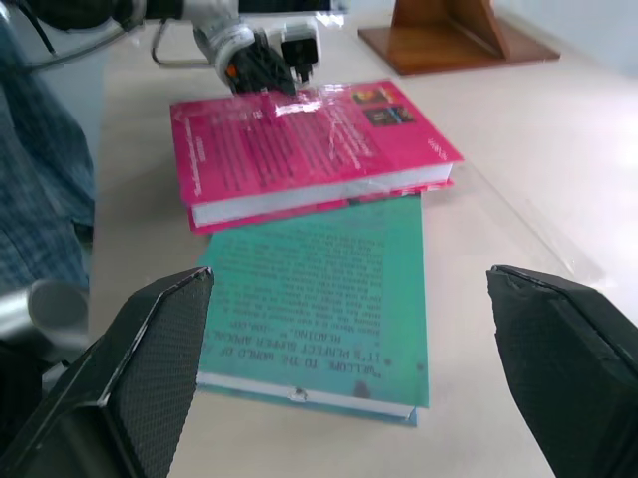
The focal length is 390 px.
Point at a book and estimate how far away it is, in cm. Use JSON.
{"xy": [315, 326], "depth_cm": 25.7}
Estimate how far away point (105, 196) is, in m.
0.38
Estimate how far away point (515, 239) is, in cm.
34.5
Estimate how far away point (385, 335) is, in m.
0.25
